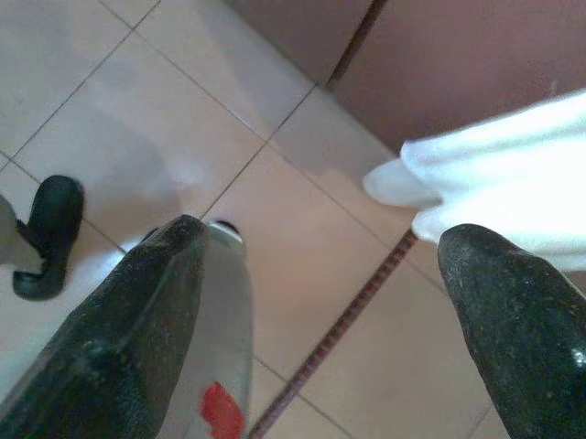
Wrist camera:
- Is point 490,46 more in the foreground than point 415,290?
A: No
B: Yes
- B: Yes
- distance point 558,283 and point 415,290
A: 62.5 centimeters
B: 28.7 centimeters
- A: 62.5 centimeters
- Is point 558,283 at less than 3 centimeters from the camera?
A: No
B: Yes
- A: No
